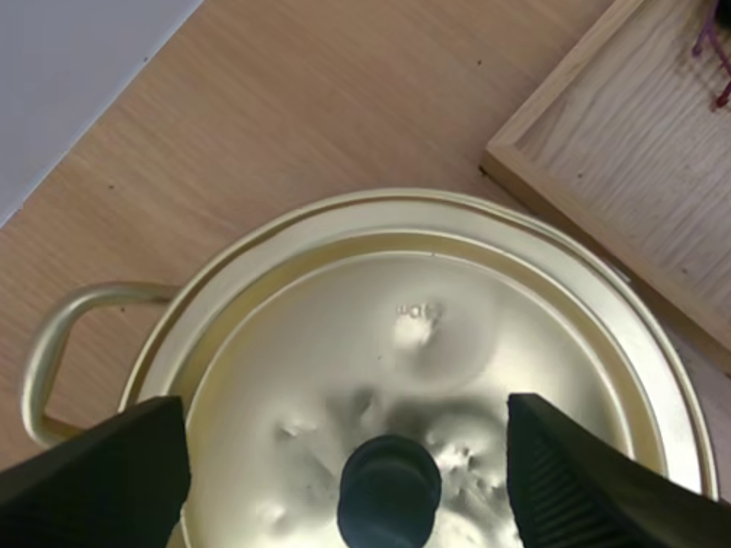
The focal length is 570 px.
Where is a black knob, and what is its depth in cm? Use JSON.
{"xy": [388, 497], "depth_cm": 13.2}
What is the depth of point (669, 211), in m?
0.224
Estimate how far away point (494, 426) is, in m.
0.159
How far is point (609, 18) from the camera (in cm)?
21.9
